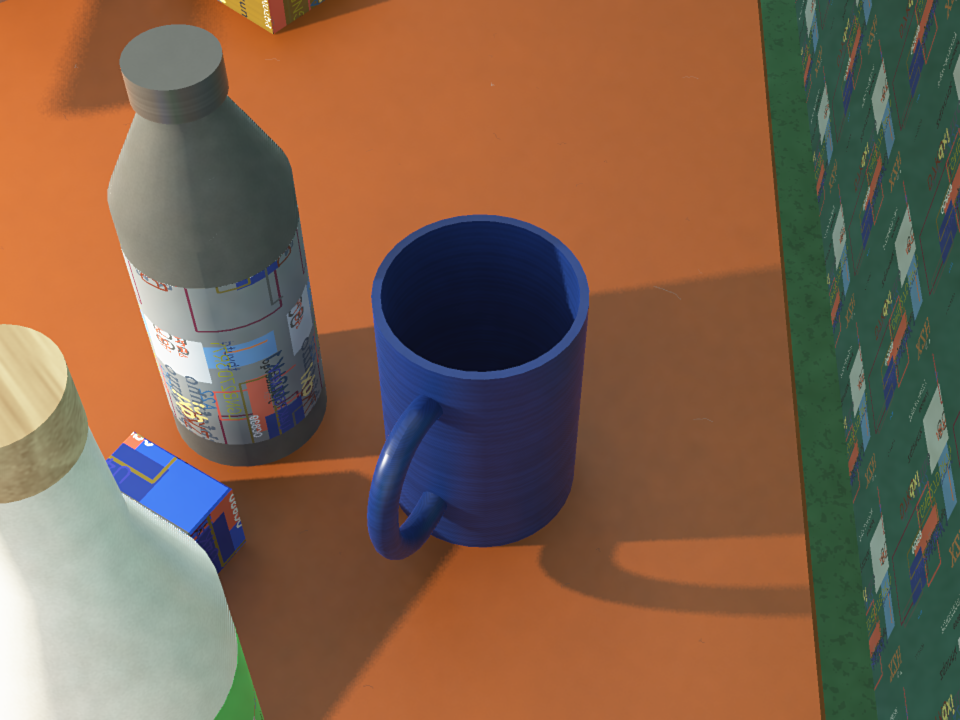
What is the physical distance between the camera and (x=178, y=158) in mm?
412

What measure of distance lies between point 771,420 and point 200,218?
238mm

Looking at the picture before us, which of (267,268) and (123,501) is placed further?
(267,268)

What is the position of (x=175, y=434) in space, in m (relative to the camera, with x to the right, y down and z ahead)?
(-0.118, 0.029, 0.528)

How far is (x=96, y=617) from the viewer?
292 millimetres

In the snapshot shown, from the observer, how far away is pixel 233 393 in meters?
0.483

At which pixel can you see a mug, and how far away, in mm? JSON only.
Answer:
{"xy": [476, 421], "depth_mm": 435}

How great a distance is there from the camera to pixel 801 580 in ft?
1.601

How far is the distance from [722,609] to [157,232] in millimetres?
232

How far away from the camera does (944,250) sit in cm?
114.1

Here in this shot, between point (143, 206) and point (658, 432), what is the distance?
0.217 metres

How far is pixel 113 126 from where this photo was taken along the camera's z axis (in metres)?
0.637

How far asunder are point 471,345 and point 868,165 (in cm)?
102.9

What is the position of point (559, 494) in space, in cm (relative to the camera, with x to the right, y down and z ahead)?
(2.9, 4.9, 49.6)

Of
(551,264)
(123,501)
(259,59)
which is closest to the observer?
(123,501)

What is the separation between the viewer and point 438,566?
1.614 feet

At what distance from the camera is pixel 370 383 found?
54.3cm

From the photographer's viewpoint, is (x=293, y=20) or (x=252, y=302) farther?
(x=293, y=20)
